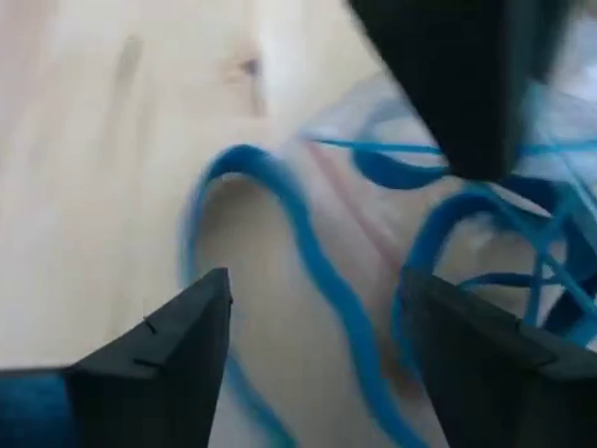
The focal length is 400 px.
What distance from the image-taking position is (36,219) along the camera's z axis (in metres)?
0.124

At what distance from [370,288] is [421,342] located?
0.044m

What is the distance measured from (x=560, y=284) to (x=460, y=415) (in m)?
0.092

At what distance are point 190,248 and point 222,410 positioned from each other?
50 mm

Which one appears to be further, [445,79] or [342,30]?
[342,30]

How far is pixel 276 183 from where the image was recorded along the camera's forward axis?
148 mm

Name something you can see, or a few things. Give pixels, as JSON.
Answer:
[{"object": "blue band", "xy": [317, 264]}]

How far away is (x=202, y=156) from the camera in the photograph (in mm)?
147

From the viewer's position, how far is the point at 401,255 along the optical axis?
144 mm

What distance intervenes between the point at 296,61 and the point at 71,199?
11.0 centimetres

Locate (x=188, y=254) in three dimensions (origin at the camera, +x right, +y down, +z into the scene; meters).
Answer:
(-0.036, 0.010, 0.129)

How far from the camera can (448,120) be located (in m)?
0.077

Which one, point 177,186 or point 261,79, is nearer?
point 177,186

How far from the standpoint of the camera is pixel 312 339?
12.5 centimetres

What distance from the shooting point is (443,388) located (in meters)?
0.084

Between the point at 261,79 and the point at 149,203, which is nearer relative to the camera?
the point at 149,203

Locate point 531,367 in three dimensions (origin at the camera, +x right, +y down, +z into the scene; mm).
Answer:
(35, 22, 61)

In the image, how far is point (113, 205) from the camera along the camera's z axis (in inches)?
5.17
